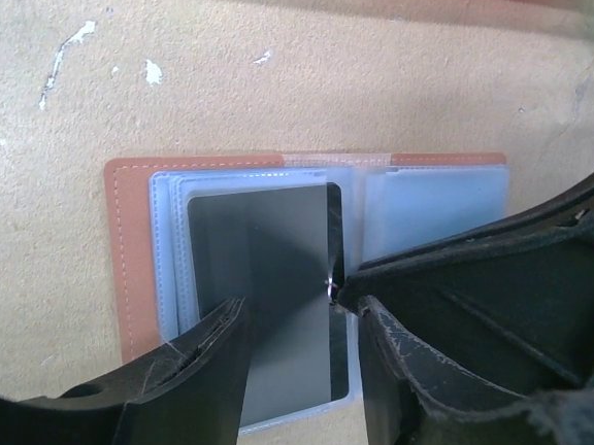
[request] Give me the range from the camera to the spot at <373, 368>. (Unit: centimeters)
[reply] around 10.3 centimetres
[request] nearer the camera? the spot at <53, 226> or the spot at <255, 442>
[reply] the spot at <53, 226>
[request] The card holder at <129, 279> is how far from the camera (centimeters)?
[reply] around 15.2 centimetres
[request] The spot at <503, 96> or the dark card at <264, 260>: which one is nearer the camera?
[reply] the dark card at <264, 260>
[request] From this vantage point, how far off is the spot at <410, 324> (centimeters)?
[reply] around 14.3 centimetres
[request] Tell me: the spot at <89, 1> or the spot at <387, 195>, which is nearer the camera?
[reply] the spot at <89, 1>
